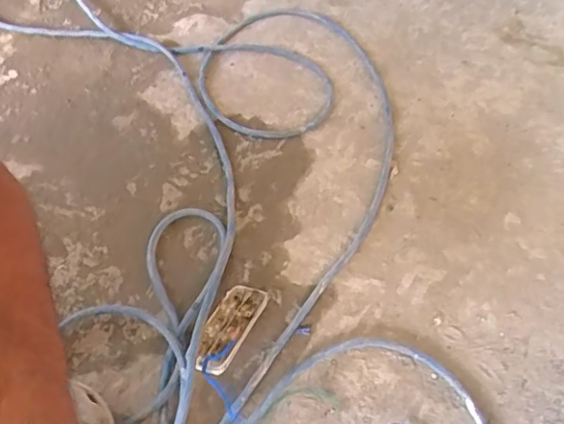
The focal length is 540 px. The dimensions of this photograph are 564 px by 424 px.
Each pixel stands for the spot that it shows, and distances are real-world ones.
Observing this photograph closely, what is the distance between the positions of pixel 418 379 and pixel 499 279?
0.16 metres

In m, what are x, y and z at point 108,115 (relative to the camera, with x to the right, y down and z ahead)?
(-0.235, -0.130, 0.733)

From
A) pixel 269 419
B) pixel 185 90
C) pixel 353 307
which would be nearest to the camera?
pixel 269 419

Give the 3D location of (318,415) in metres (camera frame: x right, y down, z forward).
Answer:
(0.035, 0.196, 0.522)

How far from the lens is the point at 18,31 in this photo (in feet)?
2.65

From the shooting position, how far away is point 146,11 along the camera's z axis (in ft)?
2.81

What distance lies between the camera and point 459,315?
58.7 cm

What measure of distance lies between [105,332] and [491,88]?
2.004 ft

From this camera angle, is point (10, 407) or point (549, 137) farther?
point (549, 137)

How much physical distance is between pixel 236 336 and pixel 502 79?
0.55m

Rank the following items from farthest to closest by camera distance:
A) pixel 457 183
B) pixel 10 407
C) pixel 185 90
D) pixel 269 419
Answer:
1. pixel 185 90
2. pixel 457 183
3. pixel 269 419
4. pixel 10 407

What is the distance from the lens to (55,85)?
76.1cm

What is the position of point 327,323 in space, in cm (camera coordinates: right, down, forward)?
(4.9, 11.9, 57.9)

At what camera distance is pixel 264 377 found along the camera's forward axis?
1.777 feet

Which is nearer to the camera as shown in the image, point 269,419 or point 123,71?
point 269,419

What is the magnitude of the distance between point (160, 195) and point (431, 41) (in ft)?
1.58

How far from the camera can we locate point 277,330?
1.871 ft

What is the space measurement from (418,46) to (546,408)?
0.54m

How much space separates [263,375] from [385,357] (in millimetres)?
126

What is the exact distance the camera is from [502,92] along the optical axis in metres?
0.78

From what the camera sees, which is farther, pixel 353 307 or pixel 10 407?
pixel 353 307

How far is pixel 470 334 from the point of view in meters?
0.58

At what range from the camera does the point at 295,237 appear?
2.092 ft
